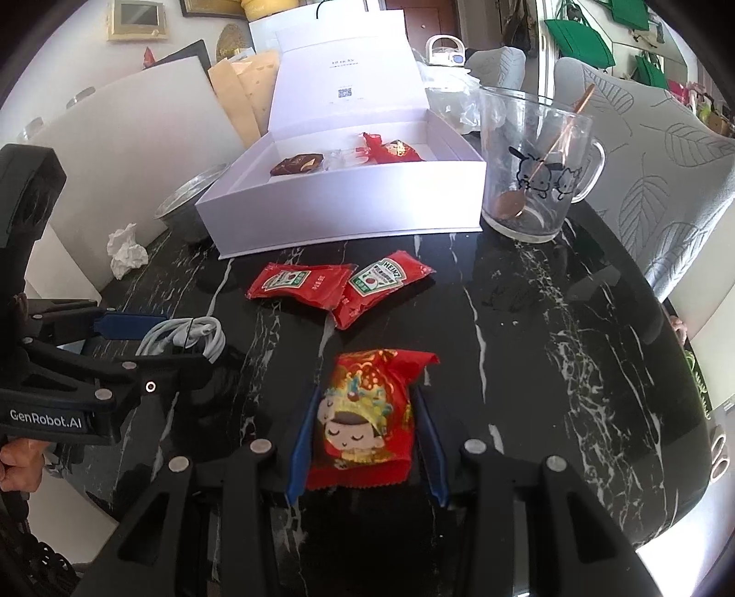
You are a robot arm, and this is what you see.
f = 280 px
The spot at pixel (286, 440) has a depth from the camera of 3.2 inches.
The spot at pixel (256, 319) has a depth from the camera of 7.0 inches.
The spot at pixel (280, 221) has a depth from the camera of 7.9 inches.
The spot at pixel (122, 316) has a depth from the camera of 5.3 inches.
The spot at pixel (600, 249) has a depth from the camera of 7.1 inches.
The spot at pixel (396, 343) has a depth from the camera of 6.0 inches.
